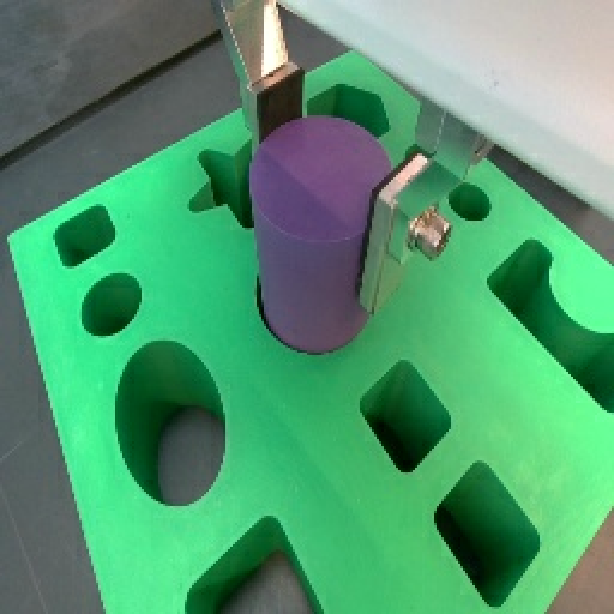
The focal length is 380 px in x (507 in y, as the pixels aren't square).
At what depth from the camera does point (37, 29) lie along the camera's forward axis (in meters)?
0.29

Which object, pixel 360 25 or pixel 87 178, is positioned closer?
pixel 360 25

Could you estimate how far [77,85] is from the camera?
30.3cm

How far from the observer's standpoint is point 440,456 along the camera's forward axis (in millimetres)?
136

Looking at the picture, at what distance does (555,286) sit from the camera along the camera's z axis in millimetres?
170

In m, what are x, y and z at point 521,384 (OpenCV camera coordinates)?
(0.088, 0.022, 0.148)

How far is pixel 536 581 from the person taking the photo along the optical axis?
0.12 metres

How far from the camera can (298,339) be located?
0.15 m

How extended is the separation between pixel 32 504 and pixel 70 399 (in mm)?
64

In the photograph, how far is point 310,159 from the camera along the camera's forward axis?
0.13 metres

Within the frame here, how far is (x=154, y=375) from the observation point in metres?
0.17

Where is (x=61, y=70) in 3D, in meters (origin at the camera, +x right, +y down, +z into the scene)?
(-0.191, -0.143, 0.297)

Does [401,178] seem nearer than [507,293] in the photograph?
Yes

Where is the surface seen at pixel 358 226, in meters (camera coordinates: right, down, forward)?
(0.018, -0.019, 0.117)

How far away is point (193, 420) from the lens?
194 mm

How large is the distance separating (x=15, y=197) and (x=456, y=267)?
298 millimetres

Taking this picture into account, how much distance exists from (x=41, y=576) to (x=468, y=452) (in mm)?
183

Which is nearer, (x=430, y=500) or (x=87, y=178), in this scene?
(x=430, y=500)

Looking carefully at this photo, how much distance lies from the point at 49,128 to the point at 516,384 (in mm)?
345

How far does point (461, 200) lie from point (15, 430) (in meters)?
0.26

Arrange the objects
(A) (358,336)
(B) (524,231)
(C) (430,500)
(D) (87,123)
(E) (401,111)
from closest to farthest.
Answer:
(C) (430,500)
(A) (358,336)
(B) (524,231)
(E) (401,111)
(D) (87,123)

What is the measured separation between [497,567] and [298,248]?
0.413 ft

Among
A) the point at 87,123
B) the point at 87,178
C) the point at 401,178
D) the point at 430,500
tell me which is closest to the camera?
the point at 401,178
